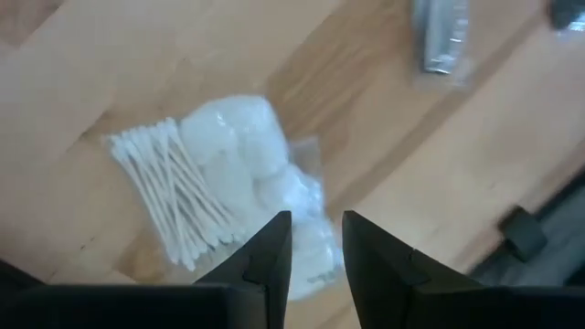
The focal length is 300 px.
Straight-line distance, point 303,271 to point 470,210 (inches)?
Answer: about 5.8 inches
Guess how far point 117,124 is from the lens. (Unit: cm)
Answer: about 15.5 centimeters
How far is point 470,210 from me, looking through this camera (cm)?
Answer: about 23.2 centimeters
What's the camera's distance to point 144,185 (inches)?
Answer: about 6.1 inches
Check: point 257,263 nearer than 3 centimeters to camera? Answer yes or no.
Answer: no
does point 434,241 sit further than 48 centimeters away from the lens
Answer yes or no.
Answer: no
